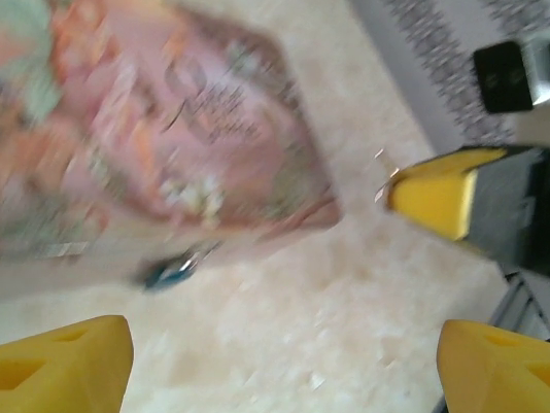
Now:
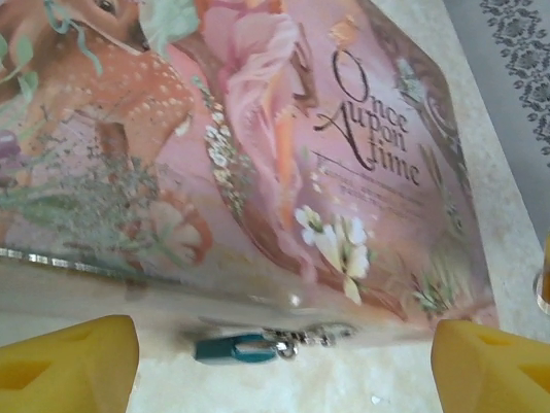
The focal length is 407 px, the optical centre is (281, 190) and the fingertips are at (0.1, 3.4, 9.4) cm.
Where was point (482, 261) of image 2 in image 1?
[322, 174]
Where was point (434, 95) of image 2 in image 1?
[269, 58]
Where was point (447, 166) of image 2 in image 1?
[284, 113]
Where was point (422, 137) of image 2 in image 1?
[258, 99]
